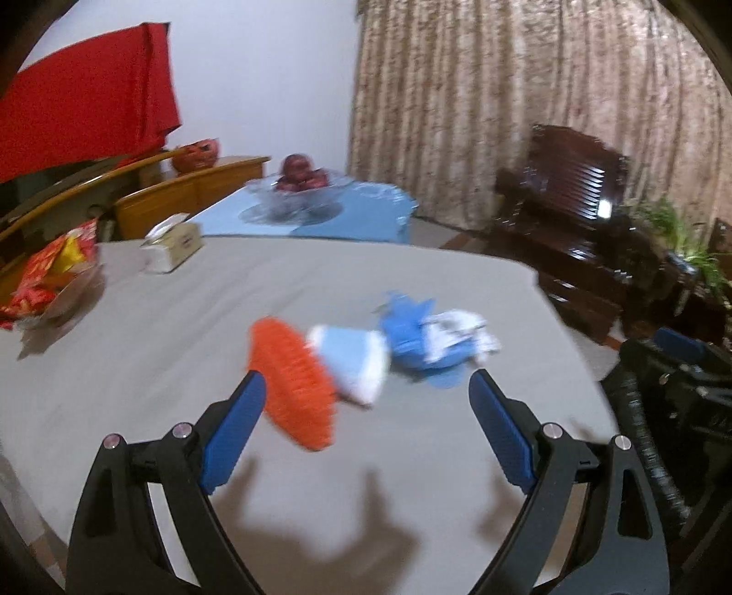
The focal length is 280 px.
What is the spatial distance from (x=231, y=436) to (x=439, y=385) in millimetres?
227

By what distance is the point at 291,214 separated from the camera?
2.006 feet

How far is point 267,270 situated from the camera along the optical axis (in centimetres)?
43.6

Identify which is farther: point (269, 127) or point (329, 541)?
point (269, 127)

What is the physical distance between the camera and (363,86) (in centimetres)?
199.5

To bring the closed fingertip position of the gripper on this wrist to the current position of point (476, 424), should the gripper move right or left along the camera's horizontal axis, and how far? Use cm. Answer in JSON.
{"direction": "right", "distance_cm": 10.0}

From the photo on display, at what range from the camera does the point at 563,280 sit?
1090mm

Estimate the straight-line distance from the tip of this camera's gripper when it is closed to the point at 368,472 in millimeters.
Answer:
116

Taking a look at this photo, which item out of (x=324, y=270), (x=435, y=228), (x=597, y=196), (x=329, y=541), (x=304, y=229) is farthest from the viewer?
(x=435, y=228)

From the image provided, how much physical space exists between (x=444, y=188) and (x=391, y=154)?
0.55 metres

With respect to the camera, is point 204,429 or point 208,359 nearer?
point 204,429

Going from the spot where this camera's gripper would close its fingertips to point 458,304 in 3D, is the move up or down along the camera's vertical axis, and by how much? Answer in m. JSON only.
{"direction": "up", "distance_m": 0.030}

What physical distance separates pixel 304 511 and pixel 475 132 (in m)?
2.28

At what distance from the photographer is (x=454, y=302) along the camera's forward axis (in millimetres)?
390

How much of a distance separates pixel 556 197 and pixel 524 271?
1.39 m

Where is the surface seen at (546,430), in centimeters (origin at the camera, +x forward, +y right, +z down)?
(6.7, 5.4, 3.9)

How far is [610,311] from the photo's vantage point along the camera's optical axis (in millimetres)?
965

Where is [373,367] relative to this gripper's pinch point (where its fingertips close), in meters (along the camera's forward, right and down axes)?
(0.117, 0.004, 0.025)

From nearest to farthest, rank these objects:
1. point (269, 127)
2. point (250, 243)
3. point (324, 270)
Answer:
point (324, 270)
point (250, 243)
point (269, 127)

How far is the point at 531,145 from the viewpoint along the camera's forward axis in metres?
1.37

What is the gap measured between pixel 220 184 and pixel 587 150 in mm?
2137

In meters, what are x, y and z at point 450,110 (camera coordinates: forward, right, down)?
(1.744, 0.630, -1.458)

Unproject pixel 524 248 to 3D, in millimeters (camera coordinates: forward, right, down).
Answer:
(1165, 733, -244)

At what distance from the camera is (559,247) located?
107.0 cm

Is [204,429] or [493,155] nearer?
[204,429]

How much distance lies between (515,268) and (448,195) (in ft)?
5.96

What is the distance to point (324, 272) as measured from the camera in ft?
1.44
